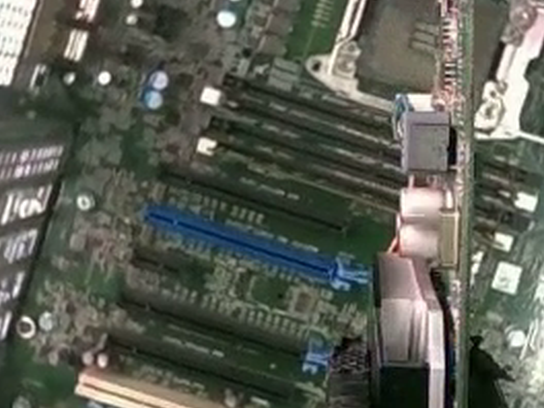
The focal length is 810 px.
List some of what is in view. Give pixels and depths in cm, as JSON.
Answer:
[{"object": "motherboard", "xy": [211, 93], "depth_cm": 35.8}, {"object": "gpu", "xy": [427, 219], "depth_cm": 14.5}]

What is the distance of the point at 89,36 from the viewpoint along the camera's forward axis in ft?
1.213

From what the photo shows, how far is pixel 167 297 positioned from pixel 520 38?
20.2 centimetres

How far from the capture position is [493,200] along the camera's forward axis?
368mm

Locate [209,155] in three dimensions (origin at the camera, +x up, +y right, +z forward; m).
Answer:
(0.023, -0.028, 0.379)

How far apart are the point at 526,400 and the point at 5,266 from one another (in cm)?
24.1

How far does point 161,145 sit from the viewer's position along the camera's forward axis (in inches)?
15.07

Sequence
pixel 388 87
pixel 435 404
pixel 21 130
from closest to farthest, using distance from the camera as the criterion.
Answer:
pixel 435 404 < pixel 21 130 < pixel 388 87

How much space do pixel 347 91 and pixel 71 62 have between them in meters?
0.124

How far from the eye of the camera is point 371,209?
375 millimetres

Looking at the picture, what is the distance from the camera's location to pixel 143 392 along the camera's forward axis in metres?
0.388

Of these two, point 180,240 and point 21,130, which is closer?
point 21,130

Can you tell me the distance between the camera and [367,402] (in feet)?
0.418

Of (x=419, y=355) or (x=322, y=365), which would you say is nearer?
(x=419, y=355)

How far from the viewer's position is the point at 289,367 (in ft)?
1.274

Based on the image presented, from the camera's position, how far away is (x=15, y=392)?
0.403 m

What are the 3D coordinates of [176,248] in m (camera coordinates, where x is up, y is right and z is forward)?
(-0.020, -0.043, 0.388)

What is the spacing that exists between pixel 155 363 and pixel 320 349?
7.7cm
